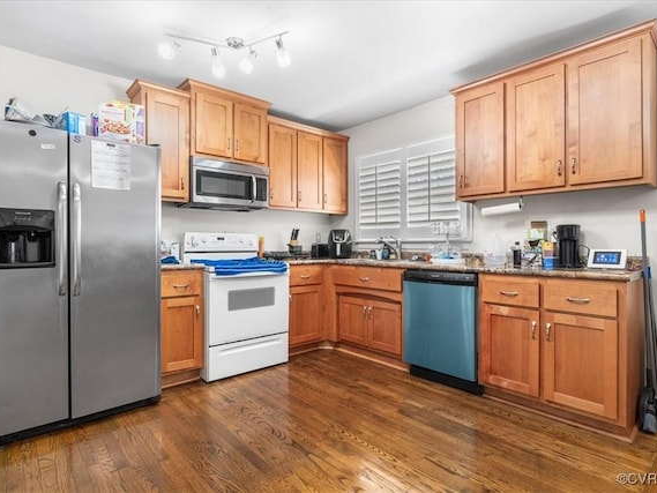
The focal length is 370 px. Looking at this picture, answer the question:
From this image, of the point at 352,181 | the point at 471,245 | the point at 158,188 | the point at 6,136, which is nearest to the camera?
the point at 6,136

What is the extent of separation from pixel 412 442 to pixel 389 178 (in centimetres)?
279

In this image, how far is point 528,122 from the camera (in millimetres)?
2763

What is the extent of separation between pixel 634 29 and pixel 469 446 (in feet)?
8.58

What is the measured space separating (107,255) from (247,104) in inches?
78.1

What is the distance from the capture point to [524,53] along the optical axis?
2844mm

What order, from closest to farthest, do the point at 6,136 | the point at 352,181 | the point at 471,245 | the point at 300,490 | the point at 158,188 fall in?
the point at 300,490
the point at 6,136
the point at 158,188
the point at 471,245
the point at 352,181

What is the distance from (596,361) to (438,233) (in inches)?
66.5

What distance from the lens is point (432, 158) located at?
3.70m

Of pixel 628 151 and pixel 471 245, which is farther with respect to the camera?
pixel 471 245

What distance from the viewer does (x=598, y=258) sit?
252cm

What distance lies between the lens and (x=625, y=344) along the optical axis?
2.09 m

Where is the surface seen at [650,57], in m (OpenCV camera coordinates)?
(1.92, -1.13, 2.28)

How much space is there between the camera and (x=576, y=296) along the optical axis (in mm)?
2254

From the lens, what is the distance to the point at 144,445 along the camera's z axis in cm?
201

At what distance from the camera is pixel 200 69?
3.07 m

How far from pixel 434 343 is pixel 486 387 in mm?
458

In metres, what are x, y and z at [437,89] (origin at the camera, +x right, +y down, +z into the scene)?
(1.00, -1.45, 3.48)

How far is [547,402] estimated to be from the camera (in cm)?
237

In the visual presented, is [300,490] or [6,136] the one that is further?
[6,136]

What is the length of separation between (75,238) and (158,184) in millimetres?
622

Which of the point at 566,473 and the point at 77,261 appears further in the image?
the point at 77,261

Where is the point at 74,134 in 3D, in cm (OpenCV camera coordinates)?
(-153, -67, 222)
